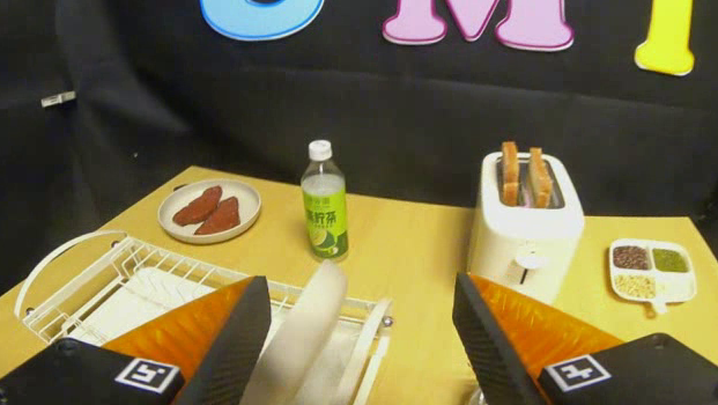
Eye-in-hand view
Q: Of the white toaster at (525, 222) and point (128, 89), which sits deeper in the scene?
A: Point (128, 89)
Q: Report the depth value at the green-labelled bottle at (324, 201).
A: Approx. 502 millimetres
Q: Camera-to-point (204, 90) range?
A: Approx. 732 millimetres
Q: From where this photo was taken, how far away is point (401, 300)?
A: Approx. 505 millimetres
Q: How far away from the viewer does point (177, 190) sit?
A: Approx. 699 millimetres
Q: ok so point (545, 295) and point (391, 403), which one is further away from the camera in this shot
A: Point (545, 295)
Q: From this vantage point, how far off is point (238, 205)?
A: Approx. 685 millimetres
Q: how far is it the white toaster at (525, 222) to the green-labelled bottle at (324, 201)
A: Approx. 255 millimetres
